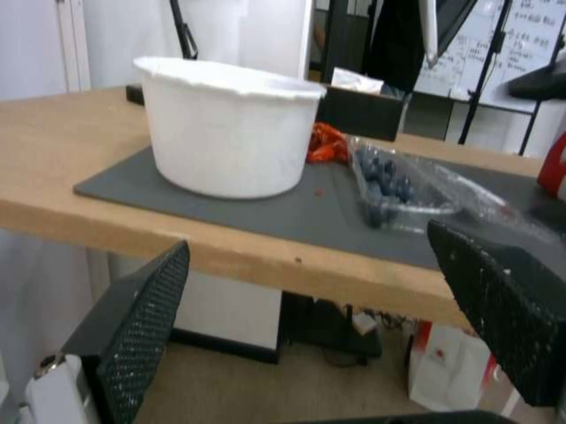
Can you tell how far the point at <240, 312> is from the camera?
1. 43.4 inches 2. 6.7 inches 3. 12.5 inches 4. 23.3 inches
1
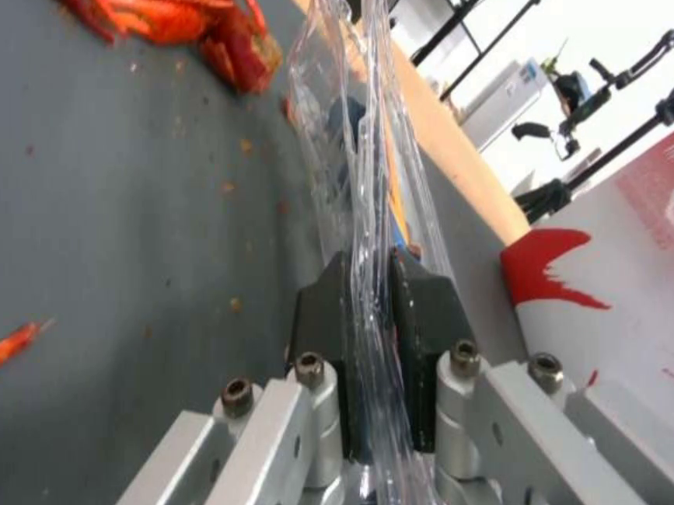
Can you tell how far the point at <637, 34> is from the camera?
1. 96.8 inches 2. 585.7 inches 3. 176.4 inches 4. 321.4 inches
1
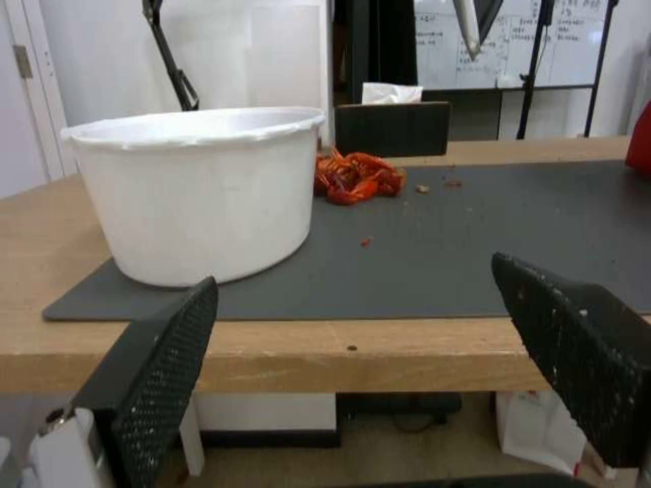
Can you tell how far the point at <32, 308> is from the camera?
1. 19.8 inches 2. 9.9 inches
2
